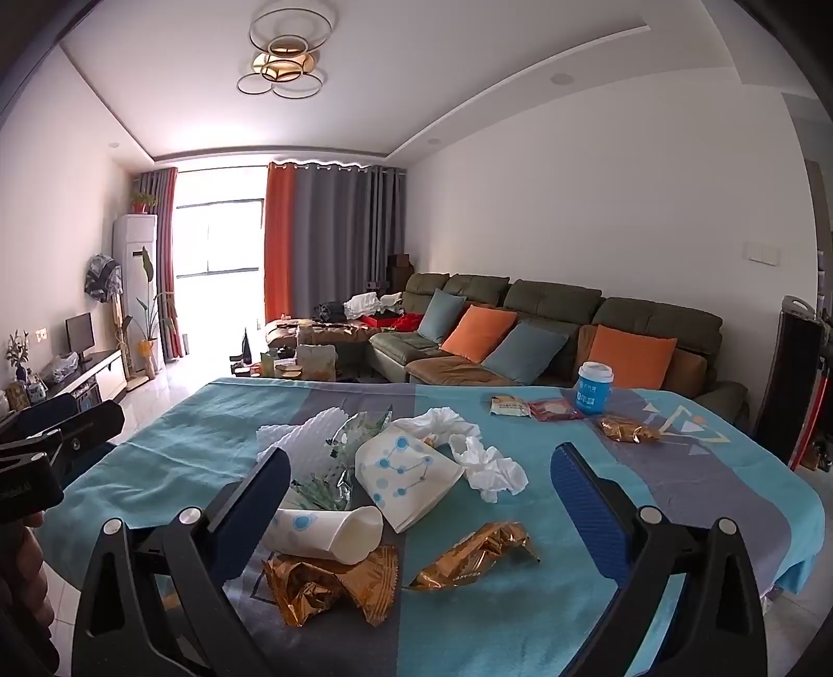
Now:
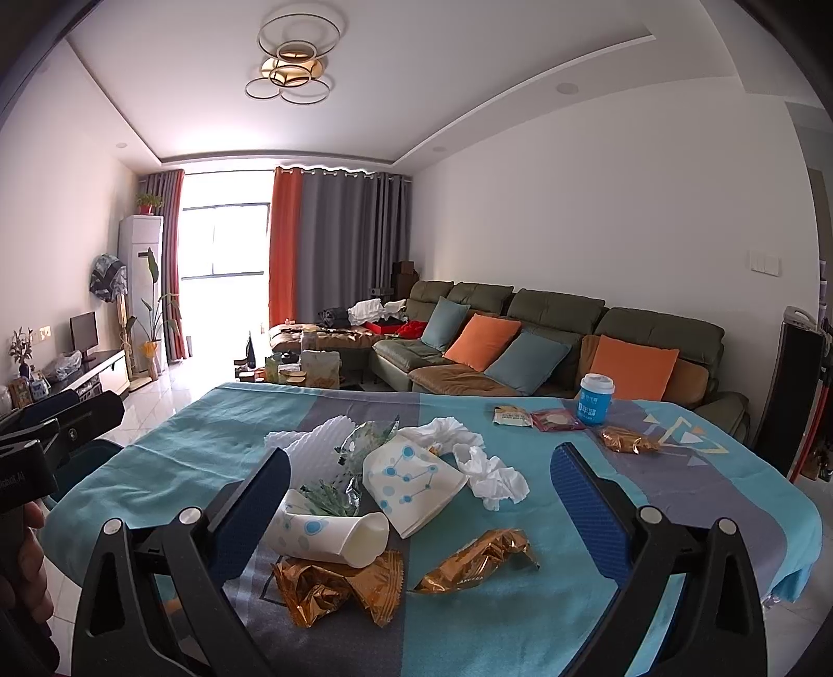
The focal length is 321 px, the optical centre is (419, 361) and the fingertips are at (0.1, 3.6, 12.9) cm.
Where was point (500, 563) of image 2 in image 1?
[498, 558]
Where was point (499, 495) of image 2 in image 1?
[496, 487]
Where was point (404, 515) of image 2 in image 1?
[398, 509]
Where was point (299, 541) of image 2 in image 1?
[288, 537]
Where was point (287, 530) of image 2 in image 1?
[276, 525]
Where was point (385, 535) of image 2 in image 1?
[378, 529]
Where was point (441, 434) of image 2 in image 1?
[437, 425]
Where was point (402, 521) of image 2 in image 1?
[396, 515]
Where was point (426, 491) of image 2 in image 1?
[420, 484]
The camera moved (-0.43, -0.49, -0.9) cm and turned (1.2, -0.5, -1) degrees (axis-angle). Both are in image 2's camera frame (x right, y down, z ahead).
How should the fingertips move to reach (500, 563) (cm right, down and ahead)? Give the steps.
In image 1: (498, 558)
Lens distortion: too large to triangulate
Estimated depth ≈ 21.3 cm
Right of the camera ≈ 6.4 cm
Down from the camera ≈ 16.1 cm
From the fingertips = (right, down, depth) − fingertips = (6.4, 16.1, 21.3) − (0.1, 3.6, 12.9) = (6.3, 12.5, 8.4) cm
If I closed now, would that point be between the fingertips? no
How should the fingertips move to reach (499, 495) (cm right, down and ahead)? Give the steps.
In image 1: (496, 487)
Lens distortion: small
Corrected for the turn = (496, 487) rotated by (-1.2, 0.5, 1) degrees = (497, 496)
Shift in x = 497 − 499 = -2 px, too small to triangulate
Estimated depth ≈ 28.2 cm
Right of the camera ≈ 7.6 cm
Down from the camera ≈ 12.9 cm
From the fingertips = (right, down, depth) − fingertips = (7.6, 12.9, 28.2) − (0.1, 3.6, 12.9) = (7.5, 9.3, 15.3) cm
If I closed now, would that point be between the fingertips? no
